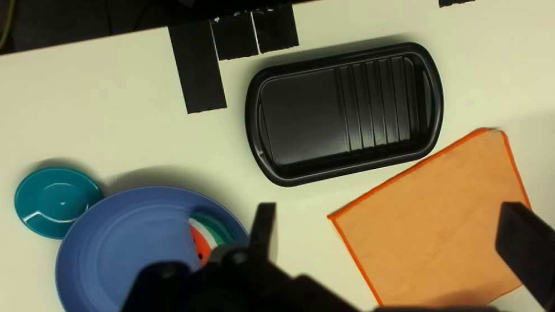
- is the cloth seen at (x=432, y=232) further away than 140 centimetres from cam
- no
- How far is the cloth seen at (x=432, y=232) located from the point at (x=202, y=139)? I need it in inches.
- 14.1 inches
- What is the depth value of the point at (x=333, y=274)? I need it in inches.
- 23.6 inches
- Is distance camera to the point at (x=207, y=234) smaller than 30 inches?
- yes
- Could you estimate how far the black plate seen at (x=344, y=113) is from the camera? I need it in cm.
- 53.9 centimetres
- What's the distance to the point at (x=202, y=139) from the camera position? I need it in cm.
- 53.5 centimetres
